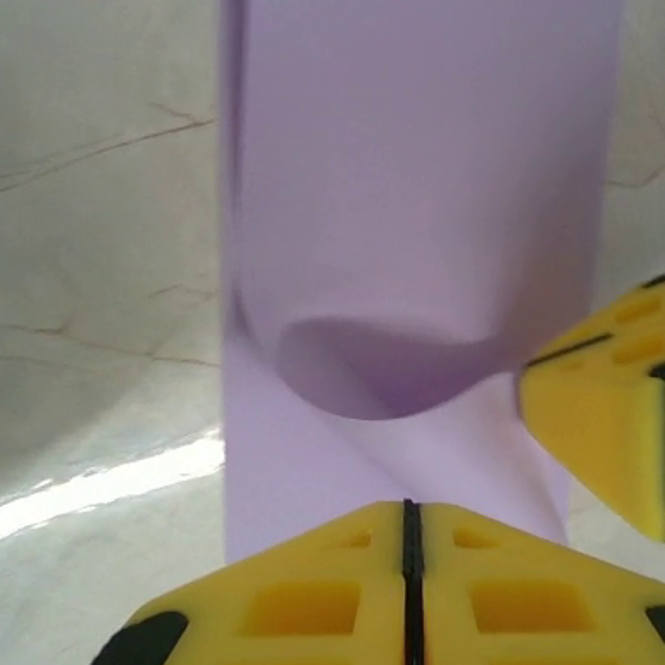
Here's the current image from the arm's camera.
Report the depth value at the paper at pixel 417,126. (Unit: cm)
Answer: 13.8
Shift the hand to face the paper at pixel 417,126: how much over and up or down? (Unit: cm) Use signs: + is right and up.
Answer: (0.2, 4.1)
